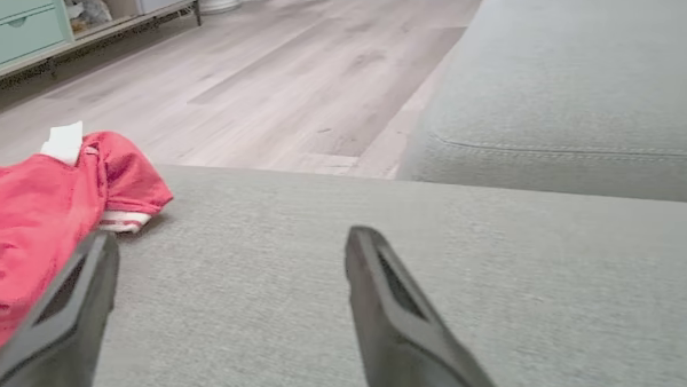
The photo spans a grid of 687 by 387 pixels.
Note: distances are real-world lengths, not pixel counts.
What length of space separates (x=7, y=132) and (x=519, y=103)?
176.9 cm

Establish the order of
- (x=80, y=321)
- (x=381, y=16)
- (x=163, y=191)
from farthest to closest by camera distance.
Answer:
1. (x=381, y=16)
2. (x=163, y=191)
3. (x=80, y=321)

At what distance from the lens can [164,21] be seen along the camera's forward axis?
10.720 ft

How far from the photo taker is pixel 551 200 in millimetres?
385

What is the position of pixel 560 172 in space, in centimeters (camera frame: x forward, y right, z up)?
(53.5, 18.3, 1.8)

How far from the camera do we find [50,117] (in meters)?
1.875

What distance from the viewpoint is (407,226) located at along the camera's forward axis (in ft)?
1.150

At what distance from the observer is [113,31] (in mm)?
2492

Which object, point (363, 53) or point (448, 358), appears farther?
point (363, 53)

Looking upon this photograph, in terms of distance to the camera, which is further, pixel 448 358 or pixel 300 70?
pixel 300 70

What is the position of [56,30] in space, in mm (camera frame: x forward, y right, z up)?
(2149, -1170, 679)

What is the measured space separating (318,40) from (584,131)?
6.509ft

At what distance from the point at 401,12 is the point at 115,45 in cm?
147.1

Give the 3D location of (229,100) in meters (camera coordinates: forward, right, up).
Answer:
(1.820, -0.372, 0.306)

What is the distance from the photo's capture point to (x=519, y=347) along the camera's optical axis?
9.73 inches

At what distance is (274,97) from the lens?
1794 mm

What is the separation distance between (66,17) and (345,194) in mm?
2226

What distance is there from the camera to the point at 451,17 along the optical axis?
2.506m

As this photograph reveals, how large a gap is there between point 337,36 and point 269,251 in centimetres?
223.3

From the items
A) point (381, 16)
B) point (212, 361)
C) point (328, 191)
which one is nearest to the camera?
point (212, 361)

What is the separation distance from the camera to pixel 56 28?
2.148 meters

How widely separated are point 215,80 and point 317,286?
1.865 metres

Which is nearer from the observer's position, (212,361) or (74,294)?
(74,294)
